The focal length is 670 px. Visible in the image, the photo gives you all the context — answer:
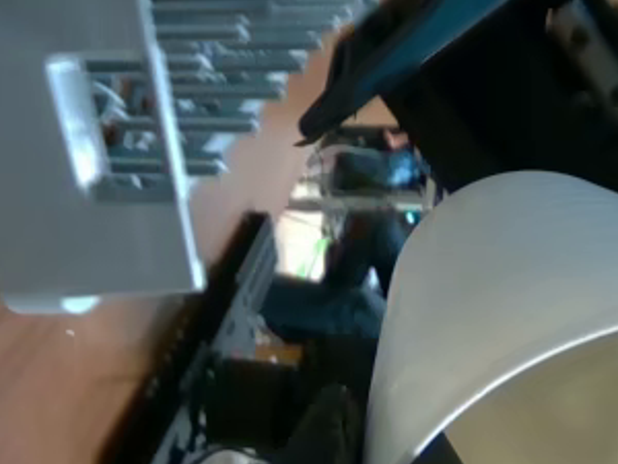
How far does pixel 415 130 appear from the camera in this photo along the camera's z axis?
0.190m

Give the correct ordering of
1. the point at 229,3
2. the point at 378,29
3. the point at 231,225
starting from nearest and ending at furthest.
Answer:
the point at 378,29
the point at 229,3
the point at 231,225

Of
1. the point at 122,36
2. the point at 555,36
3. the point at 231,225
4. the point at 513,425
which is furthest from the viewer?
the point at 231,225

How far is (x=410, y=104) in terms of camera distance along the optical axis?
0.188 metres

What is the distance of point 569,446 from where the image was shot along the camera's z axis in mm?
123

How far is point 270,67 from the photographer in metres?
0.479

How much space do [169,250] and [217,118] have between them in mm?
114

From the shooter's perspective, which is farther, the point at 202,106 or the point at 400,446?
the point at 202,106

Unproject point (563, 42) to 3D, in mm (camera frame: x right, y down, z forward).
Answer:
(69, -51, 173)

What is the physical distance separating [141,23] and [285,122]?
51.5 centimetres

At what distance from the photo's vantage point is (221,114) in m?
0.392

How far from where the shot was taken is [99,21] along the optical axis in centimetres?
24.1

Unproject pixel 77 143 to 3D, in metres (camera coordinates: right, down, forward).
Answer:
(-0.092, -0.036, 0.274)

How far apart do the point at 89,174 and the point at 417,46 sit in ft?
0.577

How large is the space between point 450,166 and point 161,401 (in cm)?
35.1

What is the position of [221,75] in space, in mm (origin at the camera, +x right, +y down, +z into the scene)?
(-59, -107, 454)

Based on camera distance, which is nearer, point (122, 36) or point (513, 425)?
point (513, 425)

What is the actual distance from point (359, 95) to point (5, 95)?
172 millimetres

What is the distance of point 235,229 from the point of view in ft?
2.034

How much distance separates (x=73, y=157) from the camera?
0.274 m

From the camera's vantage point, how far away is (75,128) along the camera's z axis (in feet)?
0.889

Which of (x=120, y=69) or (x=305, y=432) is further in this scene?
(x=120, y=69)

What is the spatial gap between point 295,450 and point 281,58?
17.47 inches
